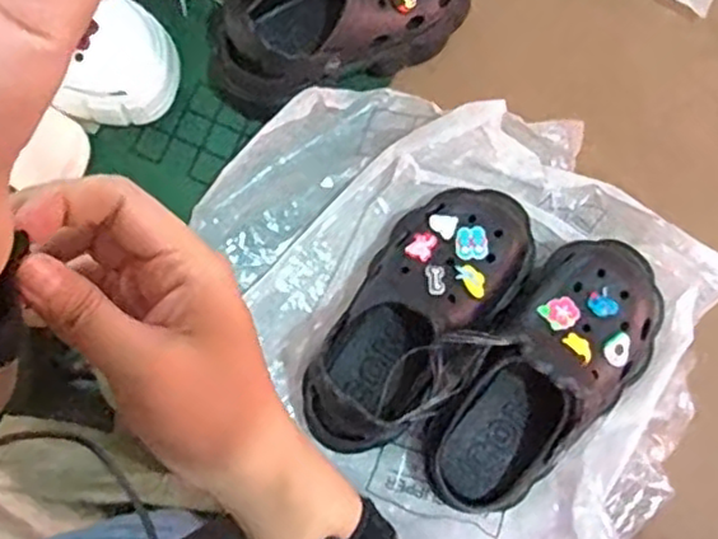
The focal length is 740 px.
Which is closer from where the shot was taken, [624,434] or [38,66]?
[38,66]

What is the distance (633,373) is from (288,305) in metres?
0.289

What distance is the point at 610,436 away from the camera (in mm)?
590

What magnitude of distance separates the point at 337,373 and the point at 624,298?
232 mm

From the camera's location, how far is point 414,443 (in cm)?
61.7

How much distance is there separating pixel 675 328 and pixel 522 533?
20.6 cm

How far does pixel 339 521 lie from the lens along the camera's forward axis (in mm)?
277

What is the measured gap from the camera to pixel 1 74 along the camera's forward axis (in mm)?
140

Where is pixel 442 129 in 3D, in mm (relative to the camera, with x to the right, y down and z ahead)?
(72, -121, 637)

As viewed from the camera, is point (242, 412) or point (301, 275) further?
point (301, 275)

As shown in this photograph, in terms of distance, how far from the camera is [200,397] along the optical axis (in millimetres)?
249

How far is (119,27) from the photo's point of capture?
60.3cm

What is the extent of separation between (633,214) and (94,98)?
46.6 cm

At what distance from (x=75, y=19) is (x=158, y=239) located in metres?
0.118

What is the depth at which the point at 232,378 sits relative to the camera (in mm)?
257

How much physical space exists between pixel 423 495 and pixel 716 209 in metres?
0.367

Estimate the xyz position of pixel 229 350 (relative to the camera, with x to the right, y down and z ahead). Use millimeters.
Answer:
(-45, 28, 257)

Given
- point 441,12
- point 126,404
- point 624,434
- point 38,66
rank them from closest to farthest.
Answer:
point 38,66 < point 126,404 < point 624,434 < point 441,12

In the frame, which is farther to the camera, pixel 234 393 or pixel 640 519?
pixel 640 519

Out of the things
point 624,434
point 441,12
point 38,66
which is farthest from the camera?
point 441,12

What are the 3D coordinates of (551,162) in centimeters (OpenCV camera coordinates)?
(17.1, -9.6, 66.0)

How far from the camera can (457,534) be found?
1.976 ft

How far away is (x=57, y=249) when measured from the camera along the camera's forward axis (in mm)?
271
